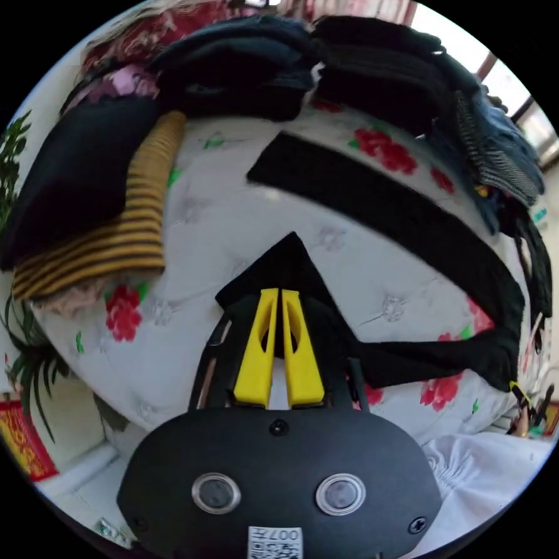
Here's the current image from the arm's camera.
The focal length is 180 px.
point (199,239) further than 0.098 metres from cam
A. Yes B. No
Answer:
A
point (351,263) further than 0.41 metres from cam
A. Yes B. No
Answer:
B
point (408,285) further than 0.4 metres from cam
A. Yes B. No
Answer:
B
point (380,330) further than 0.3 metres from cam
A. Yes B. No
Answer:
B
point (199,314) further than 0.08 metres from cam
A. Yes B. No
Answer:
A
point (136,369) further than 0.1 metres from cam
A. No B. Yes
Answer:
B
